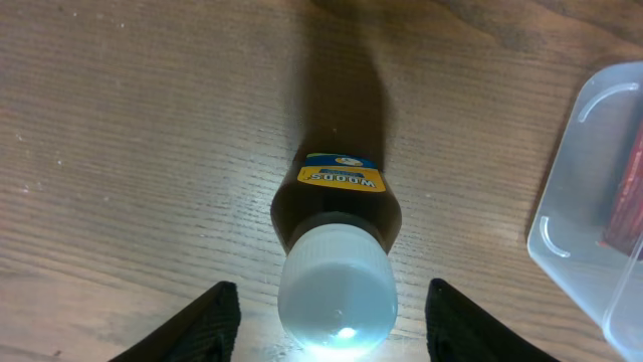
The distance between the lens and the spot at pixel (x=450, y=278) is 8.0 inches.
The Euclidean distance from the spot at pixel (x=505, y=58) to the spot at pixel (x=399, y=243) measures 4.6 inches.
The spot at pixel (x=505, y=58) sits 6.6 inches from the camera.
